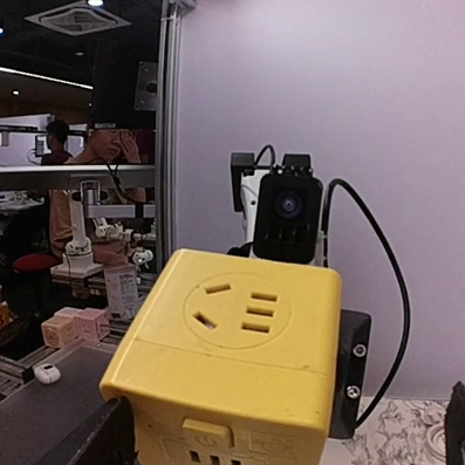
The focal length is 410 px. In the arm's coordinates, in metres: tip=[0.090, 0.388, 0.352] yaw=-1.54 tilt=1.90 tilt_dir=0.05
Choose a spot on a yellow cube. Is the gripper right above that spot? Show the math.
Yellow cube: pixel (224, 363)
Going straight down, the gripper lands at: (285, 422)
Offset right in the picture ≈ -0.016 m
Offset up in the picture ≈ 0.004 m
Picture right, in the arm's axes = (cos(yaw), sin(yaw)) = (cos(-1.54), sin(-1.54)) = (0.031, -1.000)
Picture up, in the arm's axes = (-sin(yaw), cos(yaw)) = (1.000, 0.031)
Move = offset right × picture right + offset up × picture up = -0.016 × (0.031, -1.000) + 0.004 × (1.000, 0.031) = (0.004, 0.016) m
Target = tip + move = (0.090, 0.388) + (0.004, 0.016) = (0.094, 0.404) m
Length of the move = √(0.004² + 0.016²) = 0.016 m
Lined up (within 0.02 m)? 0.016 < 0.02, so yes
